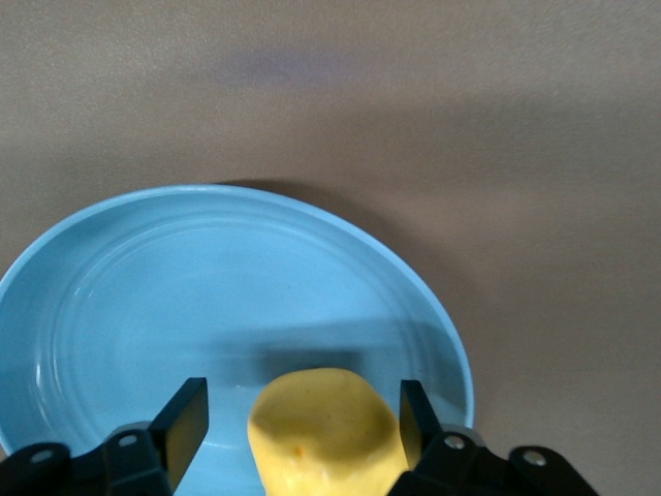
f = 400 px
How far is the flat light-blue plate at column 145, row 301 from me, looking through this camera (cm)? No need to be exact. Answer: Approx. 17 cm
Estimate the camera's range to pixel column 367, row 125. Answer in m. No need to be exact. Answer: Approx. 0.15 m
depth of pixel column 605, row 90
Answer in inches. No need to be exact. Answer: Approx. 6 in
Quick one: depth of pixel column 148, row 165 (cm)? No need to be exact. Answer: Approx. 16 cm
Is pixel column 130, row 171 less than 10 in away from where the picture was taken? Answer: Yes
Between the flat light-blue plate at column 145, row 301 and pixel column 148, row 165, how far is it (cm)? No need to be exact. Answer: Approx. 6 cm
